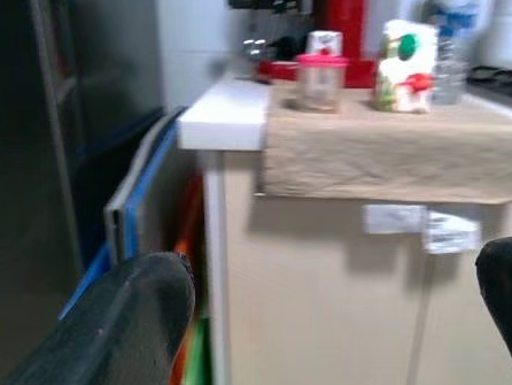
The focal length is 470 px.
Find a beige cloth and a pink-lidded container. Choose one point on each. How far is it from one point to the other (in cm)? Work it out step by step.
Beige cloth: pixel (463, 152), depth ≈ 54.0 cm
Pink-lidded container: pixel (320, 69), depth ≈ 55.5 cm
Gap across the image ≈ 19.3 cm
Depth gap = 55.5 − 54.0 = 1.5 cm
Total distance = √(gap across the image² + depth gap²) = √(19.3² + 1.5²) = 19.4 cm
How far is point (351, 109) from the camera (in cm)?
60.7
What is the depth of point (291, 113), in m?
0.566
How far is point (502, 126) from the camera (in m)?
0.546
